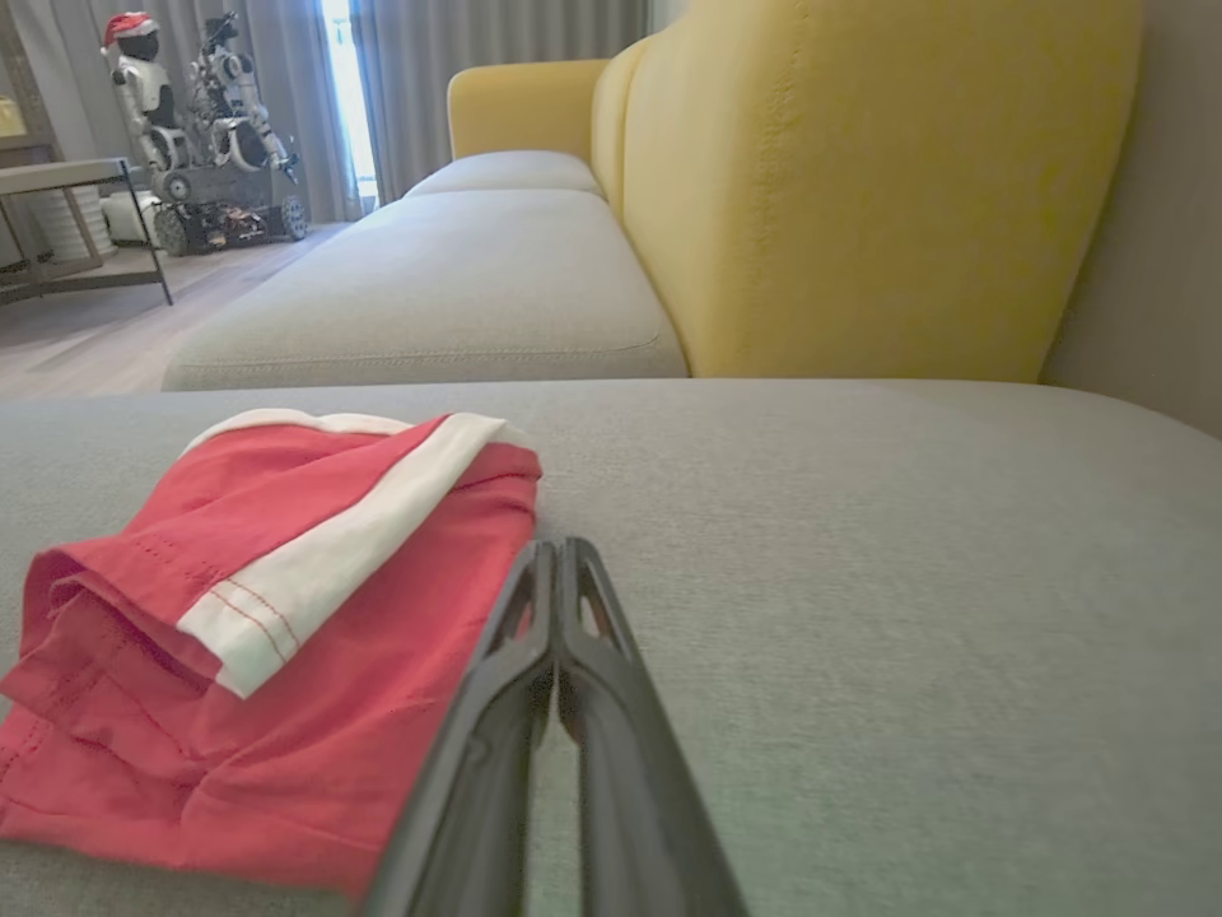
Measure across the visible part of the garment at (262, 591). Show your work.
Actual size: about 15.6 cm
Edge pixels: (141, 861), (342, 415)
Size in pixels = sqrt((342 - 141)^2 + (861 - 415)^2) = 489 px
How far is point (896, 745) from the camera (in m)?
0.182
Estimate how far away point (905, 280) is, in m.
0.521
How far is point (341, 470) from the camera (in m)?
0.209
